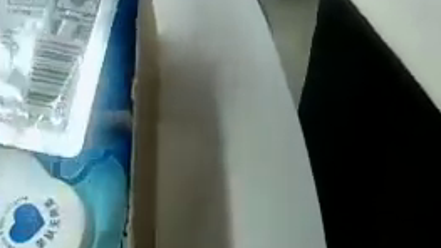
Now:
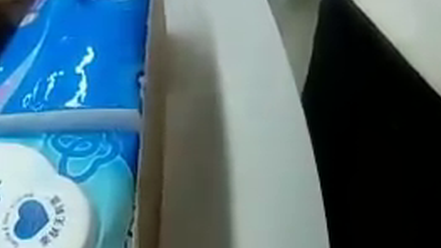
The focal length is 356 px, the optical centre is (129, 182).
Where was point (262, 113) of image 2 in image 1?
[254, 110]
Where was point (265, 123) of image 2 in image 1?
[257, 120]
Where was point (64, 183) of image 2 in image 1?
[58, 186]
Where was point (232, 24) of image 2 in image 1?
[221, 22]
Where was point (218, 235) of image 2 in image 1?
[214, 233]
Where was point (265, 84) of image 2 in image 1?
[256, 81]
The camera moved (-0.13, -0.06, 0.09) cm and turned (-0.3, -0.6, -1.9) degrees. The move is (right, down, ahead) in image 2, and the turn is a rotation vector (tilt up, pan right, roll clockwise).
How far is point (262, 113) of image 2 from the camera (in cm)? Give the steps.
Same point in image 1: (254, 110)
Lens distortion: too large to triangulate
Depth by eye ≈ 22.2 cm
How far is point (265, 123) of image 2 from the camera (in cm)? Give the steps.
Same point in image 1: (257, 120)
Lens distortion: too large to triangulate
Depth by eye ≈ 21.7 cm
